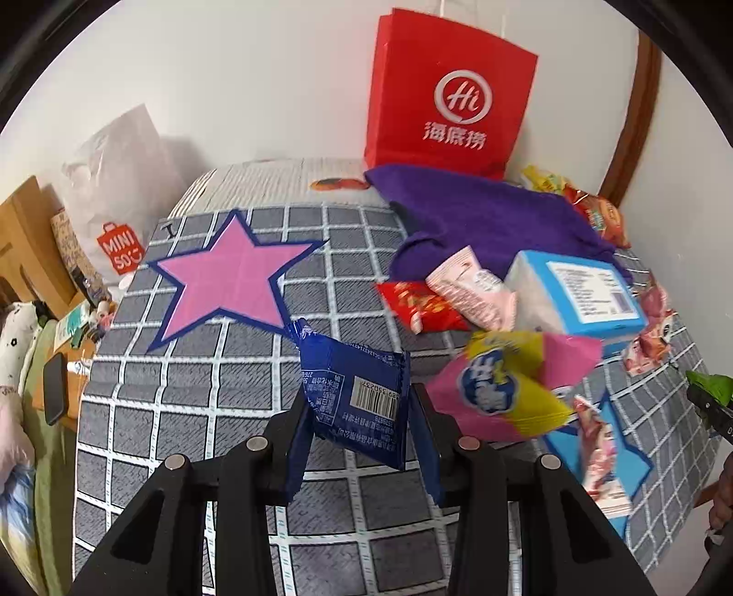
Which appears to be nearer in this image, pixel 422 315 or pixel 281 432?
pixel 281 432

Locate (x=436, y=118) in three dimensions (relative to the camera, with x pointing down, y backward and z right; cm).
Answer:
(-27.5, -30.7, 10.3)

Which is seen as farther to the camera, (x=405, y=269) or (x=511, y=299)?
(x=405, y=269)

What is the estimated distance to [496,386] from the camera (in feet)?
0.431

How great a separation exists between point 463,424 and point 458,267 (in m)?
0.122

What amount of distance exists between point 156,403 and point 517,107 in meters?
0.539

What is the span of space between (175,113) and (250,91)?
0.141 m

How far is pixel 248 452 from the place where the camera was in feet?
0.230

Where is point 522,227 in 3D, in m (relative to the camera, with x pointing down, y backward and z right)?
(-0.130, -0.338, 0.228)

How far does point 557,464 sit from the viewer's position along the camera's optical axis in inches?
2.34

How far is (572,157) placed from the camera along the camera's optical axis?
45.5 cm

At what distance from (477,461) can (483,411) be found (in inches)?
2.93

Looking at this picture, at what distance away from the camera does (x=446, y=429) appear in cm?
8.3

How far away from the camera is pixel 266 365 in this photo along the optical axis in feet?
0.591

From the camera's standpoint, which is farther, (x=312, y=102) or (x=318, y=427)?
(x=312, y=102)

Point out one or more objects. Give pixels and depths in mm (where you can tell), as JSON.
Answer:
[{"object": "phone", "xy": [55, 389]}, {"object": "pink-yellow bag", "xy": [504, 385], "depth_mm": 130}, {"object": "purple cloth", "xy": [495, 220], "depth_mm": 335}, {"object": "dark blue snack packet", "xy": [355, 394], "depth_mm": 99}, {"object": "pink star", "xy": [229, 280], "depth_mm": 228}, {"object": "red paper bag", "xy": [448, 96], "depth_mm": 277}]

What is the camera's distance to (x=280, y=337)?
19.6 centimetres

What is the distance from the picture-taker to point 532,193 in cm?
37.1
